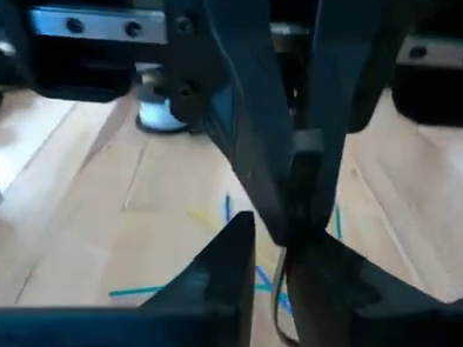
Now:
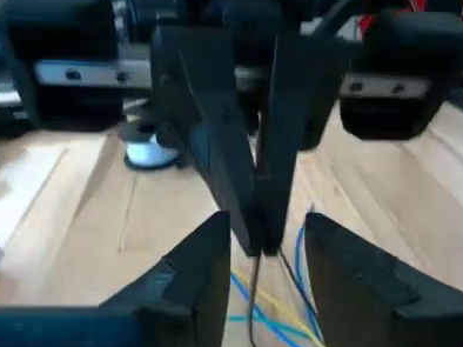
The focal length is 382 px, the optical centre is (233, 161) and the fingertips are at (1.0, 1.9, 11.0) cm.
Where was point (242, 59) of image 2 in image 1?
[278, 14]
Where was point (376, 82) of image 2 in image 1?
[444, 48]
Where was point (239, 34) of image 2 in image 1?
out of view
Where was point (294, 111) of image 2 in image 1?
[347, 60]
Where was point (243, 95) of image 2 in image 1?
[281, 55]
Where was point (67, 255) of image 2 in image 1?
[69, 209]
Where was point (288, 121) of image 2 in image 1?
[340, 70]
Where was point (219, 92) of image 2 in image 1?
[251, 35]
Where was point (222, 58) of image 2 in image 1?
out of view
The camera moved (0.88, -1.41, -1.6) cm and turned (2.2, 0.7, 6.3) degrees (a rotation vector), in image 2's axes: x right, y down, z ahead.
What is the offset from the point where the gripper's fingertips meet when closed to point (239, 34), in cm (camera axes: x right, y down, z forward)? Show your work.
Same point in image 1: out of view, so can't triangulate
Estimated depth ≈ 15.4 cm
Right of the camera = (x − centre x) × depth / focal length = (239 − 233) × 15.4 / 382 = 0.2 cm
Down from the camera = (y − centre y) × depth / focal length = (34 − 161) × 15.4 / 382 = -5.1 cm
Offset = (right, down, depth) − fingertips = (0.2, -5.1, 15.4) − (1.0, 1.9, 11.0) = (-0.8, -7.0, 4.4) cm
Between the fingers? no
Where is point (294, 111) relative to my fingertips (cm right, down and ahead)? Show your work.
Same point in image 1: (347, 60)
Lens distortion: small
With the camera's turn undone = (347, 60) rotated by (-2.2, -0.7, -6.3) degrees = (330, 64)
Disparity in y = 64 − 111 = -47 px
Pixels from centre = 64 − 161 = -97 px
Depth = (focal length × move down − pixels from centre × move ahead) / disparity = (382 × (-1.41) − (-97) × (-1.6)) / (-47) = (-538.62 − 155.2) / (-47) = -693.82 / (-47) = 14.8 cm
Right of the camera = (x − centre x) × depth / focal length = (294 − 233) × 14.8 / 382 = 2.4 cm
Down from the camera = (y − centre y) × depth / focal length = (111 − 161) × 14.8 / 382 = -1.9 cm
Offset = (right, down, depth) − fingertips = (2.4, -1.9, 14.8) − (1.0, 1.9, 11.0) = (1.4, -3.8, 3.8) cm
Between the fingers? no
